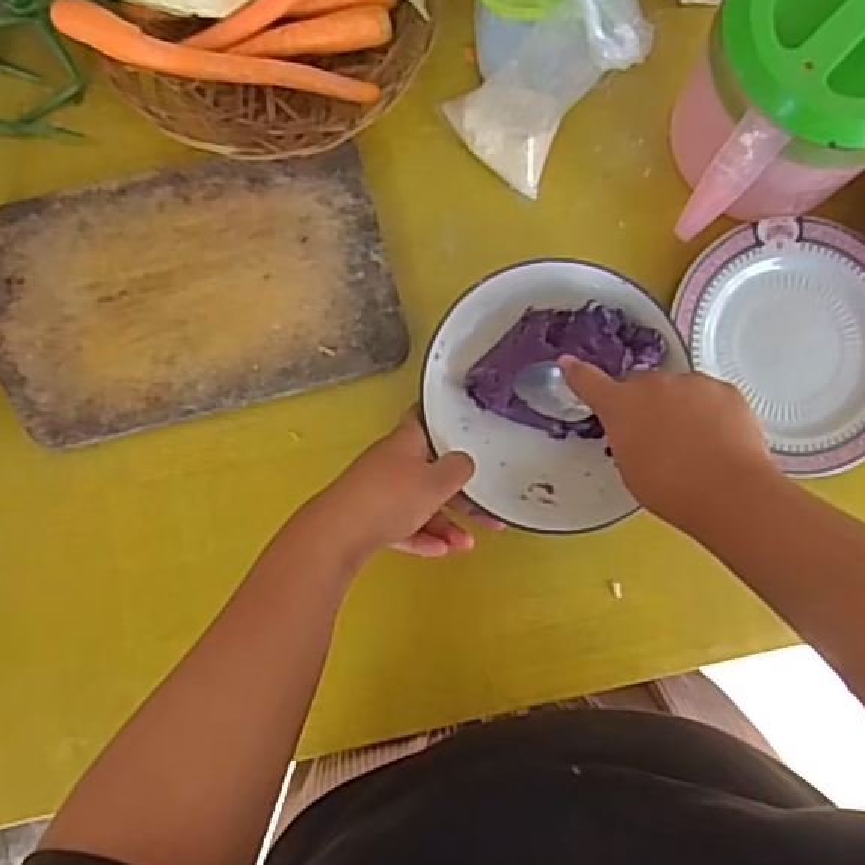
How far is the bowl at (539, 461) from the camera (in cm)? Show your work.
Edge pixels: (553, 260), (553, 536)
Real span ~ 18.2 cm
Apparent span = 536 - 260 = 276 px
Focal length ~ 870 px
Depth = focal length * real span / apparent span = 870 * 18.2 / 276 = 57.4 cm
